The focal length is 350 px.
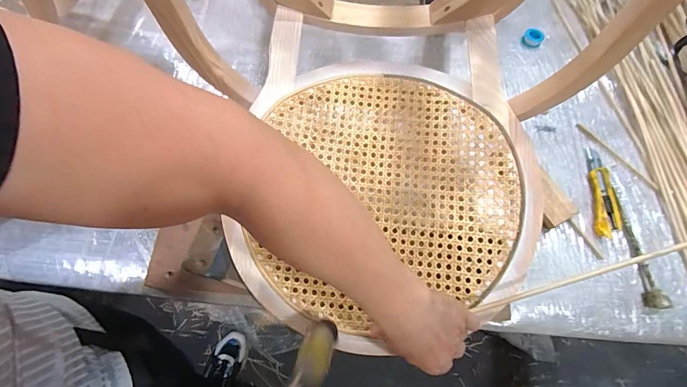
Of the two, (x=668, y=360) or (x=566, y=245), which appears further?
(x=668, y=360)

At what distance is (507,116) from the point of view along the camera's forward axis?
51.6cm

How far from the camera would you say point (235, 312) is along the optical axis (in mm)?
1209

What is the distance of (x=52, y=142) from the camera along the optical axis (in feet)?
0.505

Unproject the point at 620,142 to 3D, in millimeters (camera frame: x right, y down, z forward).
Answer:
(535, -99, 669)

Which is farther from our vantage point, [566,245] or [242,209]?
[566,245]

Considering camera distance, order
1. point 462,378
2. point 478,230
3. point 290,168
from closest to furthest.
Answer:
1. point 290,168
2. point 478,230
3. point 462,378

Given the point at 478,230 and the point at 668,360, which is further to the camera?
the point at 668,360

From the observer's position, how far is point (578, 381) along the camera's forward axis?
3.950ft

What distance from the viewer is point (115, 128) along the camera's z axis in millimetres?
171

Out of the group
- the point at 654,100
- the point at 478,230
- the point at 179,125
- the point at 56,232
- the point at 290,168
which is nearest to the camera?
the point at 179,125

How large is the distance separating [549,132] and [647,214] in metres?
0.213

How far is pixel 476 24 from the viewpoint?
0.585 m

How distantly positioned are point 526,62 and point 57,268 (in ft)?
3.130

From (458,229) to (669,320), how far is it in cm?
38.7

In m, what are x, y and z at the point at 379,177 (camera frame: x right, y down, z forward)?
(0.054, -0.024, 0.522)

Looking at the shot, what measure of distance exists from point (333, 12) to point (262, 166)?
0.499 m

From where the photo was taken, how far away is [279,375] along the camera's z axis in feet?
3.776

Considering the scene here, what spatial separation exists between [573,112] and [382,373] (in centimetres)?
100.1

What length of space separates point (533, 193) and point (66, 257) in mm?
706

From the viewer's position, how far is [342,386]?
120.4cm

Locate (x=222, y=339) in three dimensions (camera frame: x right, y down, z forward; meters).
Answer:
(-0.402, 0.484, 1.151)

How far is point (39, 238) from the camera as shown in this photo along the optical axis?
54.5 centimetres
